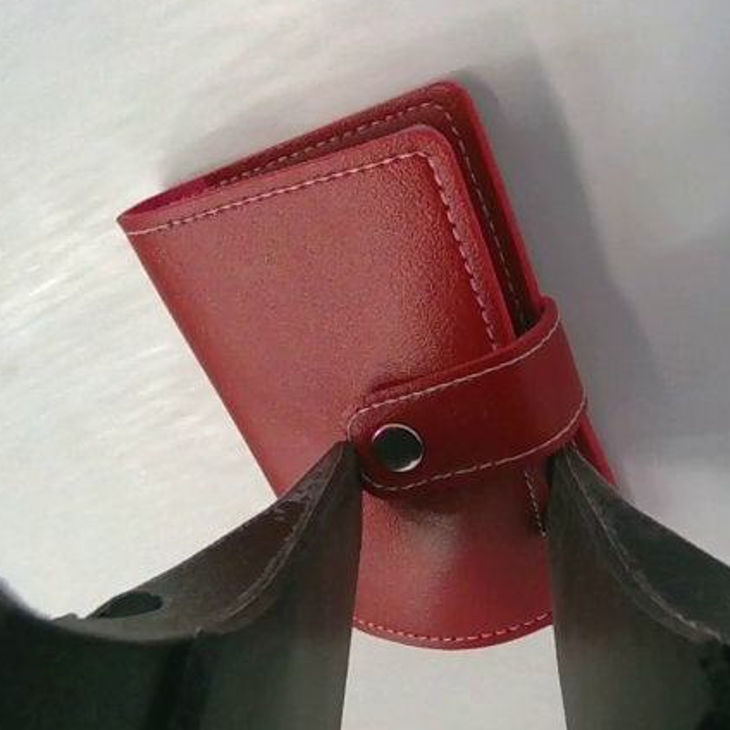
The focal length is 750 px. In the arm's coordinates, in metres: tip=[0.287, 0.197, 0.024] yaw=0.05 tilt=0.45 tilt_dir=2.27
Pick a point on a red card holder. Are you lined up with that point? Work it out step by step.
Red card holder: pixel (336, 266)
Where the gripper would land: (454, 457)
Gap right in the picture ≈ -0.019 m
Gap up in the picture ≈ 0.041 m
Picture right, in the arm's axes = (cos(yaw), sin(yaw)) = (cos(0.05), sin(0.05)) = (0.999, 0.050)
Picture up, in the arm's axes = (-sin(yaw), cos(yaw)) = (-0.050, 0.999)
Move = gap right · picture right + gap up · picture up = -0.019 · (0.999, 0.050) + 0.041 · (-0.050, 0.999) = (-0.021, 0.040) m
Goal = tip + move = (0.287, 0.197) + (-0.021, 0.040) = (0.266, 0.237) m
Distance to move = √((-0.021)² + 0.040²) = 0.045 m
Lined up (within 0.02 m)? 0.045 ≥ 0.02, so no
